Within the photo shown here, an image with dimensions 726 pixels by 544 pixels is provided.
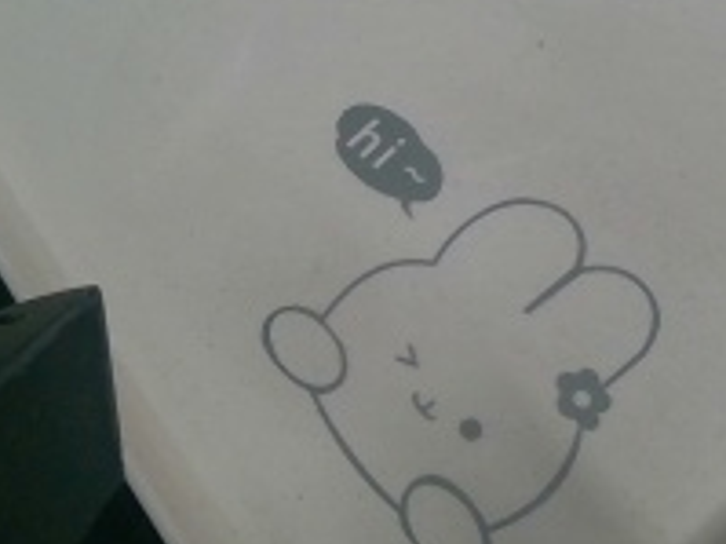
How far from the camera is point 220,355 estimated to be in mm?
172

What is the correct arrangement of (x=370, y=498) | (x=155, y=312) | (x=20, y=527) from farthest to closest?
(x=155, y=312) > (x=370, y=498) > (x=20, y=527)

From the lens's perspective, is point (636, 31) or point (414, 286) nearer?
point (414, 286)

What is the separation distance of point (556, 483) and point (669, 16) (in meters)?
0.121

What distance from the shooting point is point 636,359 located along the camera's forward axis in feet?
0.526

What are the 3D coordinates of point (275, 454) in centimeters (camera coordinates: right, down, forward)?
(-1.7, 3.7, 16.2)

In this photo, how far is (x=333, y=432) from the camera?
0.162 meters

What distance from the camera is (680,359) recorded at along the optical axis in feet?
0.523

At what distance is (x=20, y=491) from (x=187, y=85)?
0.478 ft

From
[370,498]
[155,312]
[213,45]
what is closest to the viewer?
[370,498]

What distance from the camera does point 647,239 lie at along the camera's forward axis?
0.171 meters

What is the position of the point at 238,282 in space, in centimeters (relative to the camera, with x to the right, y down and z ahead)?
(-2.7, 0.2, 17.9)

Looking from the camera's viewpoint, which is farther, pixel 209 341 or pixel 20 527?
pixel 209 341

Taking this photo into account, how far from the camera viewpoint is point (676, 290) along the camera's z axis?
165 millimetres

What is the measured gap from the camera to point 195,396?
0.170 m

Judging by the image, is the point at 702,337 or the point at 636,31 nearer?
the point at 702,337

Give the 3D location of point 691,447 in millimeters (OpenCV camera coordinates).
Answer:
(65, 35, 152)

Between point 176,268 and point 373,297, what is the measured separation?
46mm

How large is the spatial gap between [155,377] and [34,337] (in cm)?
9.4

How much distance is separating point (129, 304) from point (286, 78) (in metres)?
0.068

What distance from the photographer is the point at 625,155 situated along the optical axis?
18.0cm

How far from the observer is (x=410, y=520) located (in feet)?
0.503
